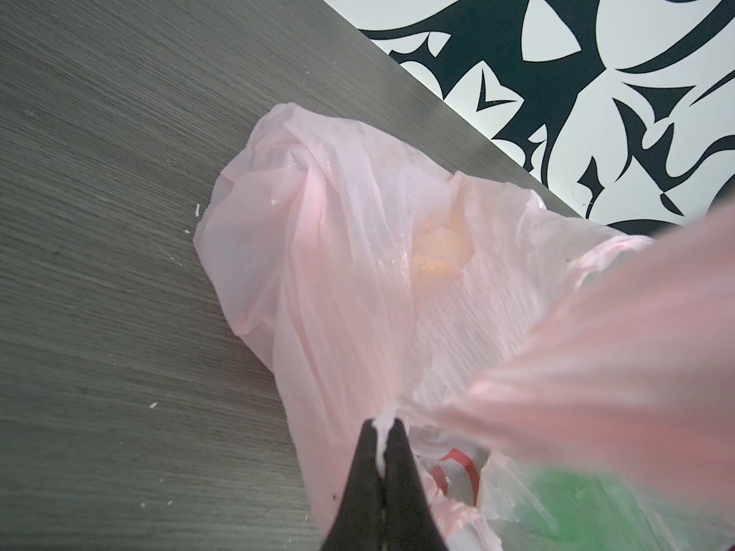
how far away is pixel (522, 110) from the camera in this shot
about 54.9 cm
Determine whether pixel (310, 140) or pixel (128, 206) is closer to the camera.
pixel (310, 140)
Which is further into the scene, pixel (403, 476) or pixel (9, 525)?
pixel (9, 525)
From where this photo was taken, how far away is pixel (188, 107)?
about 24.7 cm
